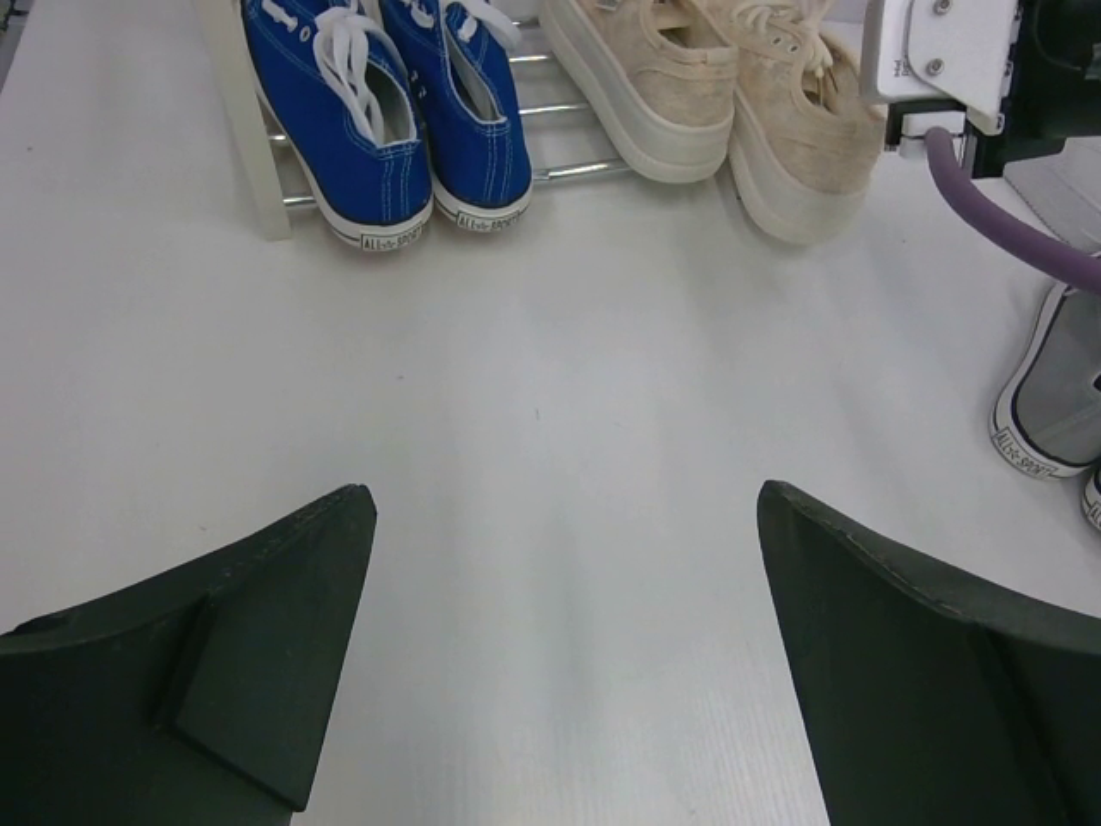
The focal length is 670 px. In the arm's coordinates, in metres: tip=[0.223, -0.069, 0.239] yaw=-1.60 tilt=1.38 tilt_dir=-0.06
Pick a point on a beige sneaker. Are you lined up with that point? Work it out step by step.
Beige sneaker: pixel (651, 64)
Spot straight below the gripper: (495, 662)
Gap right in the image ≈ 0.075 m
Gap up in the image ≈ 0.352 m
Image right, in the arm's axes = (cos(yaw), sin(yaw)) = (cos(-1.60), sin(-1.60)) = (-0.029, -1.000)
Image up, in the arm's axes = (-sin(yaw), cos(yaw)) = (1.000, -0.029)
Move = gap right · image right + gap up · image up = 0.075 · (-0.029, -1.000) + 0.352 · (1.000, -0.029) = (0.350, -0.085) m
Target = tip + move = (0.223, -0.069) + (0.350, -0.085) = (0.573, -0.154) m
Distance to move = √(0.350² + (-0.085)²) = 0.360 m
Lined up (within 0.02 m)? 0.360 ≥ 0.02, so no
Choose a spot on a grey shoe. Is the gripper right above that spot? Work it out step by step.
Grey shoe: pixel (1045, 422)
Spot straight below the gripper: (495, 662)
Gap right in the image ≈ 0.346 m
Gap up in the image ≈ 0.152 m
Image right, in the arm's axes = (cos(yaw), sin(yaw)) = (cos(-1.60), sin(-1.60)) = (-0.029, -1.000)
Image up, in the arm's axes = (-sin(yaw), cos(yaw)) = (1.000, -0.029)
Move = gap right · image right + gap up · image up = 0.346 · (-0.029, -1.000) + 0.152 · (1.000, -0.029) = (0.142, -0.350) m
Target = tip + move = (0.223, -0.069) + (0.142, -0.350) = (0.365, -0.419) m
Distance to move = √(0.142² + (-0.350)²) = 0.378 m
Lined up (within 0.02 m)? 0.378 ≥ 0.02, so no
